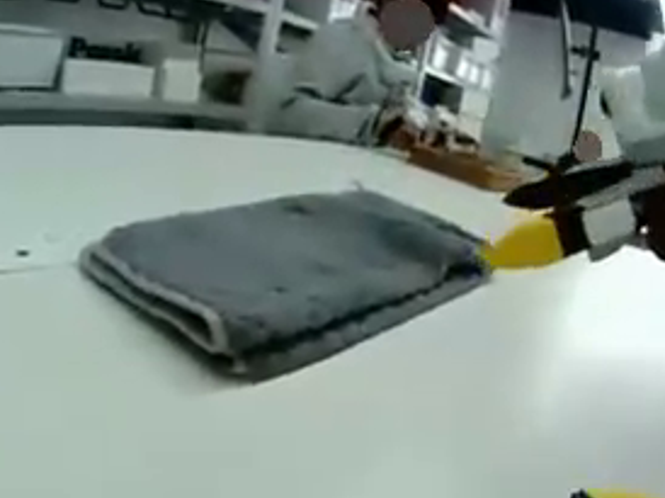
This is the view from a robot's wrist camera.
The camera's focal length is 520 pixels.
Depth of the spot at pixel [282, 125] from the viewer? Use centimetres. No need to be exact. 159
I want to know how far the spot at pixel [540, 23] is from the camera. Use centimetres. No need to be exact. 555
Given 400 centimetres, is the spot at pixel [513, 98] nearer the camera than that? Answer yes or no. No
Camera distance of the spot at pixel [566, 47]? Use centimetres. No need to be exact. 179
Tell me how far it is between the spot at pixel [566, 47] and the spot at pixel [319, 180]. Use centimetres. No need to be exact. 155
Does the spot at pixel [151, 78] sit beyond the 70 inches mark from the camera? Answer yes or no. Yes
